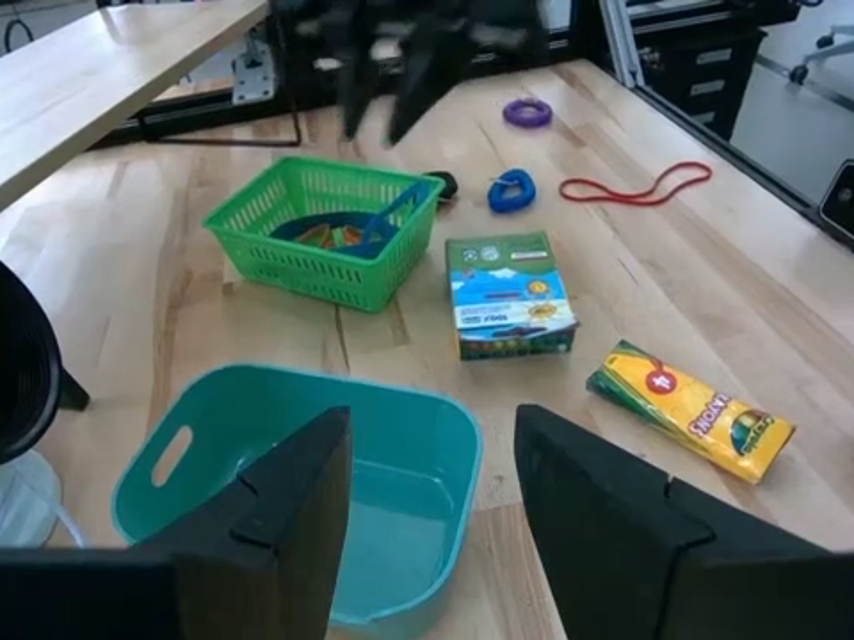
The yellow crayon packet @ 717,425: which way does the teal bin @ 246,402 have to move to get there, right or left?
Options: right | left
right
Based on the image, is the yellow crayon packet more than 1 cm across?
Options: No | Yes
Yes
